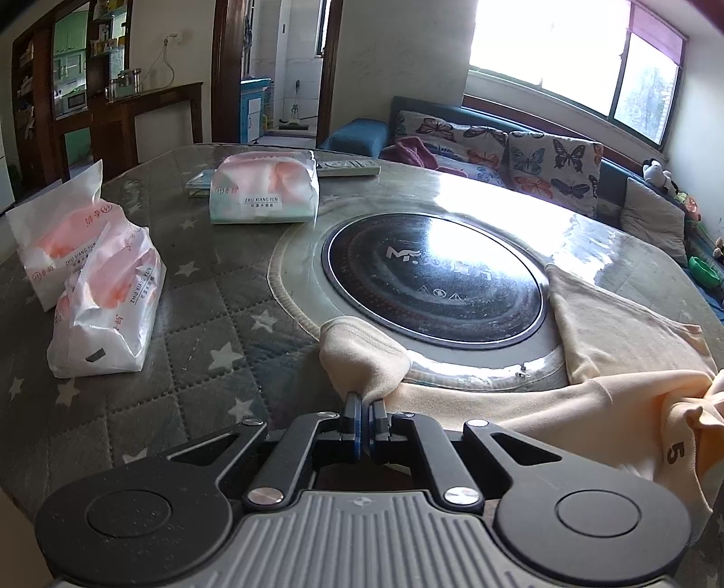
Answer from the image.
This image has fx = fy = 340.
How far away from the viewer does the point at (179,339) sit? Give it in mm. Return JSON.
=> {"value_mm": 212}
From the camera, how far is the point at (139,232)? Give it in mm. Return JSON.
=> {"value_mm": 212}
What depth does the camera see the point at (219,78) at? Give it in mm. Return JSON.
=> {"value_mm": 1600}
Report the depth value at the point at (377,188). Give it in mm. Return JSON.
=> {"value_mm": 458}
What distance separates the point at (406,131) from the camera? Give it in mm. Return JSON.
=> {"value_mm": 1559}
